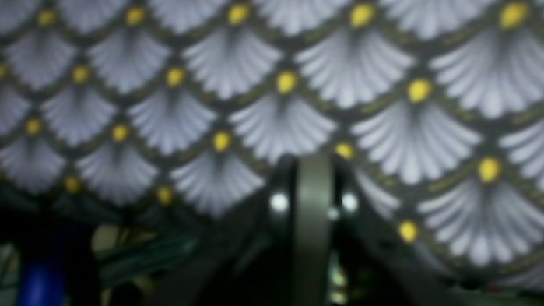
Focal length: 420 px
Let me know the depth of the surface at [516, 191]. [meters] 0.103 m.
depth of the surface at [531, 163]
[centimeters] 10.3 cm.
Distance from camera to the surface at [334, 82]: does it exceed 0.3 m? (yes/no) No.
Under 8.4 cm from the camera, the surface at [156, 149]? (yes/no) No.
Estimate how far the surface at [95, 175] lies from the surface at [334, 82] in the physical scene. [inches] 3.5 in.
